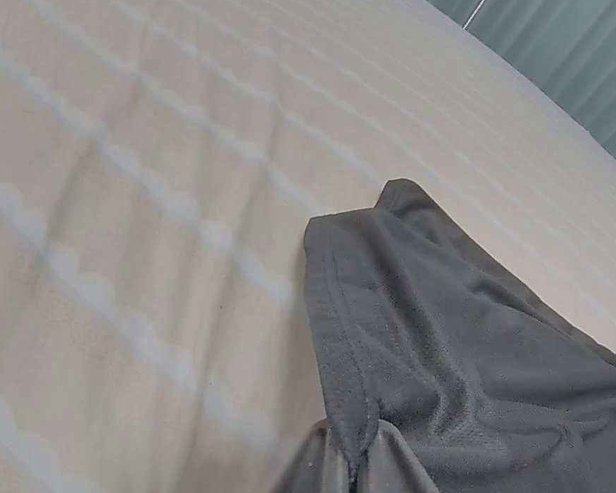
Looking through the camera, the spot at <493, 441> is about 18.5 centimetres away.
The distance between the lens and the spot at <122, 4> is 34.1 centimetres.
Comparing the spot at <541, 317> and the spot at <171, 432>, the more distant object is the spot at <541, 317>.
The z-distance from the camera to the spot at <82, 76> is 25.8 centimetres.
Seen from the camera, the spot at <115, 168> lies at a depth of 22.3 centimetres.
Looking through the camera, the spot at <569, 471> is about 19.3 centimetres away.
